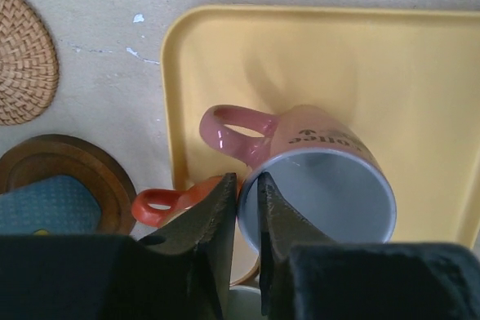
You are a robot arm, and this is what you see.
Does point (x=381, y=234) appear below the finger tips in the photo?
yep
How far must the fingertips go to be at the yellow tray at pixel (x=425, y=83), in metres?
0.133 metres
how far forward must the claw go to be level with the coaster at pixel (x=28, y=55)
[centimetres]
9.3 centimetres
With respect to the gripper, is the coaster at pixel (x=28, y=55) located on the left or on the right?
left
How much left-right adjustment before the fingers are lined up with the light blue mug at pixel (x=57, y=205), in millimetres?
left: 125 millimetres
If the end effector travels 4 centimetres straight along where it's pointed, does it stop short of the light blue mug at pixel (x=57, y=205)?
nope
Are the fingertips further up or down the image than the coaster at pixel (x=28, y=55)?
down
